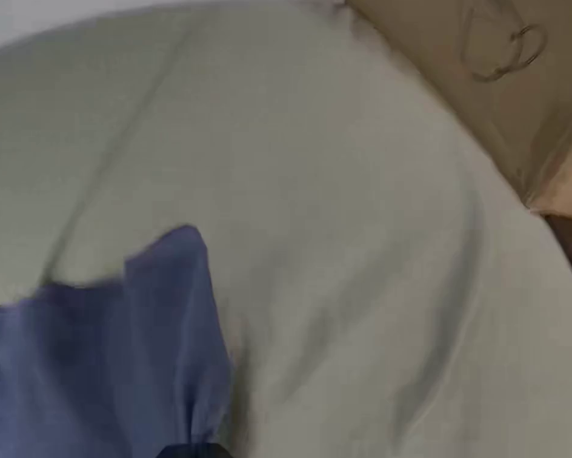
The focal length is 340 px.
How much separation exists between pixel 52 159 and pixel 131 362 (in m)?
0.209

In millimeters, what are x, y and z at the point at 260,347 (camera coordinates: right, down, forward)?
(-12, 59, 166)

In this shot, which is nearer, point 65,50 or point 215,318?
point 215,318

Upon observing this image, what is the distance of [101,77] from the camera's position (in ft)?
1.142

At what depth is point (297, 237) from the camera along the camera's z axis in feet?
0.703

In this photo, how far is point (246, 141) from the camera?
0.272 meters

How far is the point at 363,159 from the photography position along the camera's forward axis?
275 millimetres

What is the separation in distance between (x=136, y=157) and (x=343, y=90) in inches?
8.75

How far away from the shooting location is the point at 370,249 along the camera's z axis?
0.217 metres

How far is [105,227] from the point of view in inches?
7.98

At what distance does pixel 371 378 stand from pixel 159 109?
27.9cm

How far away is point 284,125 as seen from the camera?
0.293 metres

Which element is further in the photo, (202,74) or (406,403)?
(202,74)

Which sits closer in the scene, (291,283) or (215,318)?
(215,318)

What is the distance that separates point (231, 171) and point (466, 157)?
0.225 metres

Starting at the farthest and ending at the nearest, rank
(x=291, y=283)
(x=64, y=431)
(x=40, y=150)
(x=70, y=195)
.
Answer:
(x=40, y=150)
(x=70, y=195)
(x=291, y=283)
(x=64, y=431)

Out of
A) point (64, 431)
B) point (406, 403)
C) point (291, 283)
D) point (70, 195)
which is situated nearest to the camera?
point (64, 431)

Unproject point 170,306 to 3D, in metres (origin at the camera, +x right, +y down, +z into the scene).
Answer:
(-0.056, 0.037, 0.158)

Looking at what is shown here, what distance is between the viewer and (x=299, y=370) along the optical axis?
0.528 feet

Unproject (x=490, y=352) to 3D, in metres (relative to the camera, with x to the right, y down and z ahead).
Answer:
(0.130, 0.065, 0.183)

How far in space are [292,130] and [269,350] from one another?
0.622 ft

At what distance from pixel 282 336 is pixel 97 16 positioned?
728 mm

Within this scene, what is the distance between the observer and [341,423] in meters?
0.147
